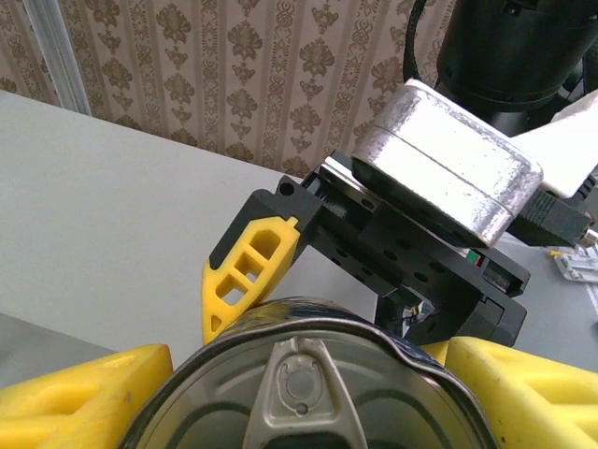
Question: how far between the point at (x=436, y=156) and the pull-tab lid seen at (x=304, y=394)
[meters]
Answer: About 0.06 metres.

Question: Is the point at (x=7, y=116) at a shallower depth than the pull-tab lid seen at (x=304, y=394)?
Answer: Nope.

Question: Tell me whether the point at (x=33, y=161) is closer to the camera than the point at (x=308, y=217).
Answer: Nope.

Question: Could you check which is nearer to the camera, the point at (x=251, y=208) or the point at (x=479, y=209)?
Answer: The point at (x=479, y=209).

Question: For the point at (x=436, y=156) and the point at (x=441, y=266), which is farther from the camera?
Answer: The point at (x=441, y=266).

